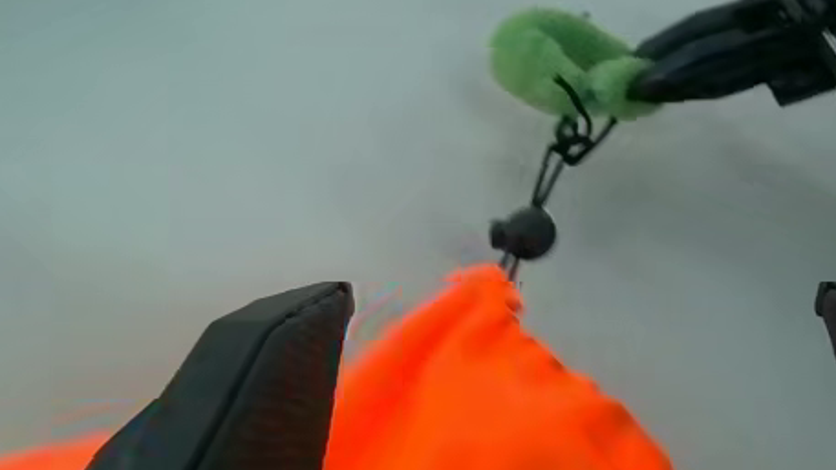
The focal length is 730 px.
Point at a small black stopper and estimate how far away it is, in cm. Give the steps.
Position in the image: (525, 235)
Opposite edges: (491, 234), (555, 234)
Size in pixels = 555 - 491 = 64 px
Actual size ≈ 2.2 cm
Depth = focal length · actual size / size in pixels = 730 · 2.2 / 64 = 25.1 cm
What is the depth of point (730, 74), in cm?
28.4
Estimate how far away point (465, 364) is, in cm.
17.7
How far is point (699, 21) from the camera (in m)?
0.29
